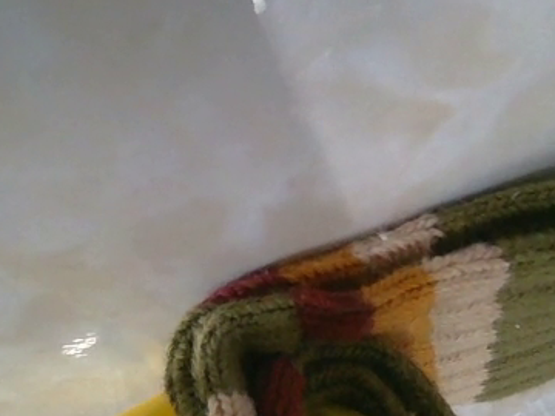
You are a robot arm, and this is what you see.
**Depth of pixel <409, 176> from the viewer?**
2.8 in from the camera.

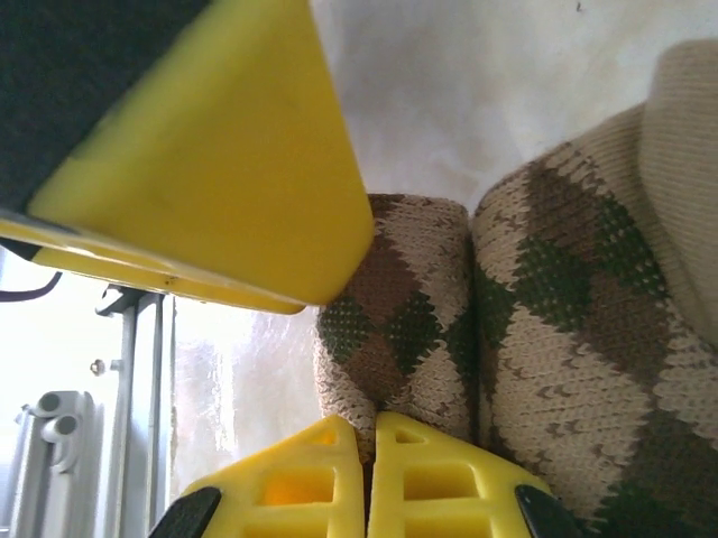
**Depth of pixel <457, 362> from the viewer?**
3.4 in from the camera.

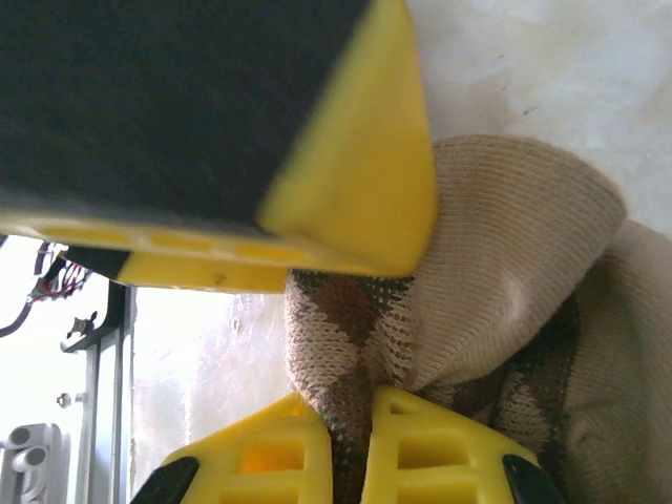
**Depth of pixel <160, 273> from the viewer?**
5.0 in from the camera.

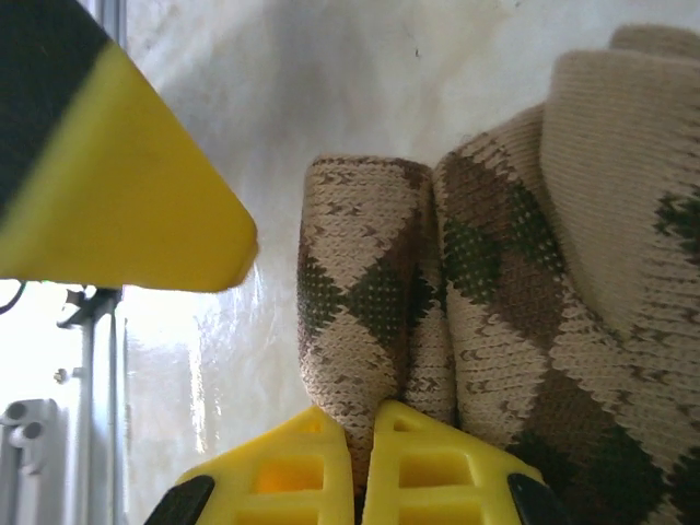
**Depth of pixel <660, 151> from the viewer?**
2.6 in from the camera.

